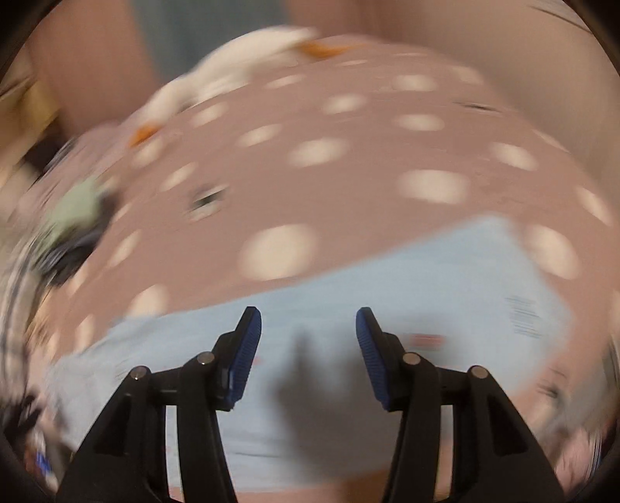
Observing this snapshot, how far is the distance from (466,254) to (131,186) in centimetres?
75.4

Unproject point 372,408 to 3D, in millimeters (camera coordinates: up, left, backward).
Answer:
(-119, -47, -150)

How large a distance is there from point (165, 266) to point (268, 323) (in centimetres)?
20.0

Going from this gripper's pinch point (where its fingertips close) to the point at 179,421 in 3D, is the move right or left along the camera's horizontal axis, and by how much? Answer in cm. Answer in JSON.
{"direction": "left", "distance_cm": 3.7}

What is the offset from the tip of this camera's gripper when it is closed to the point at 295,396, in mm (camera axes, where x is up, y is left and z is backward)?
(-79, 13, -39)

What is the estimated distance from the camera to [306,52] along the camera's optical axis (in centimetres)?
54.6

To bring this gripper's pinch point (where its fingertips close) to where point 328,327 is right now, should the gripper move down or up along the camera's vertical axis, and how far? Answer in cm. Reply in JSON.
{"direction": "down", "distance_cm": 2.7}

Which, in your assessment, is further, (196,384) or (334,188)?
(334,188)

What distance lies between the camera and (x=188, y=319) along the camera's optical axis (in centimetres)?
21.5

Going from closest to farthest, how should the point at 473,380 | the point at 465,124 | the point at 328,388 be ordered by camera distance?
the point at 473,380
the point at 328,388
the point at 465,124

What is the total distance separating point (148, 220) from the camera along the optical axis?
15.56 inches

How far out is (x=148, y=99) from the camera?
94.5cm

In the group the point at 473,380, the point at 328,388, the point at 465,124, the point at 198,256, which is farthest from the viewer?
the point at 465,124

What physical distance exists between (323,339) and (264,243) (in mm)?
135

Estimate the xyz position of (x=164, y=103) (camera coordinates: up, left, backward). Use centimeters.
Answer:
(51.7, 50.6, -58.3)

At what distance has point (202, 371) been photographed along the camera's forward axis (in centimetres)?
6.8

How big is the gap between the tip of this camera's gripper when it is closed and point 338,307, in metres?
0.082

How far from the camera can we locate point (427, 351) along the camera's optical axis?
6.43 inches

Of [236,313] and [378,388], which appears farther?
[236,313]

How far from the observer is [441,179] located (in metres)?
0.266

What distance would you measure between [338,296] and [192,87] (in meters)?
0.881

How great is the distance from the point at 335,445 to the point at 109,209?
0.707 m

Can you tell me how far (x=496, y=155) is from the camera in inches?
10.54

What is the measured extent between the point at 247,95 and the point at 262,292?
51.6 centimetres

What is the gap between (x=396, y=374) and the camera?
0.229ft

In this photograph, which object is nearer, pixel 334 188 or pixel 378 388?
pixel 378 388

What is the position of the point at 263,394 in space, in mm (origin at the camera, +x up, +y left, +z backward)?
(-118, 40, -172)
